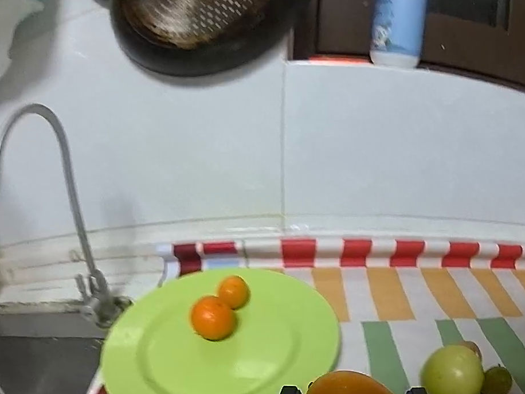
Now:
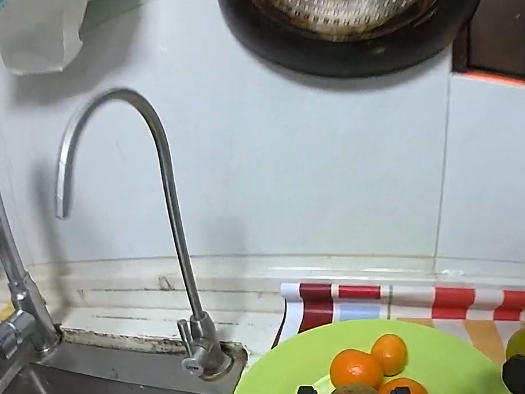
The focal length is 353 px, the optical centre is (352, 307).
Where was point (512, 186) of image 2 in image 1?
[345, 149]
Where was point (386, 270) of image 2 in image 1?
[243, 229]
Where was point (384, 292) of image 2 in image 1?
[239, 246]
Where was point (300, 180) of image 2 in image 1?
[170, 161]
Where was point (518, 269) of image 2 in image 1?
[360, 221]
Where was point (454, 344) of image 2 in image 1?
[297, 286]
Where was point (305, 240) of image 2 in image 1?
[178, 209]
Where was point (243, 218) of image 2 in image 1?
[130, 195]
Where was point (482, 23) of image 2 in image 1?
[331, 13]
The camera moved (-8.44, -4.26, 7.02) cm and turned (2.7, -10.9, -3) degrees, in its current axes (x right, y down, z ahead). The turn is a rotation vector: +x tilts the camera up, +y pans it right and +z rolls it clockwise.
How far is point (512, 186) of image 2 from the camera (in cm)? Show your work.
In image 1: (345, 149)
Lens distortion: too large to triangulate
Depth ≈ 30.7 cm
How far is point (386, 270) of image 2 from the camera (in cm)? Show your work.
In image 1: (243, 229)
Lens distortion: too large to triangulate
Depth ≈ 36.4 cm
